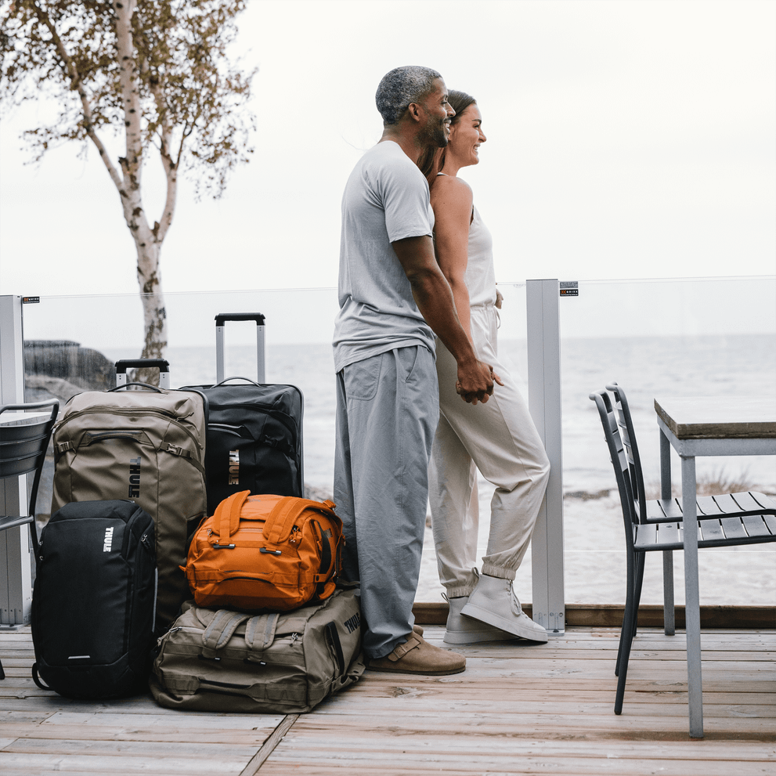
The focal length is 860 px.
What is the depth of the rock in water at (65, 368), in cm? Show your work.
Endpoints: (24, 370), (115, 370)
Actual size ≈ 33.0 cm
Size in the image = 115 − 24 = 91 px
Distance from the camera = focal length × actual size ÷ size in the image = 860 × 33.0 ÷ 91 = 311.9 cm
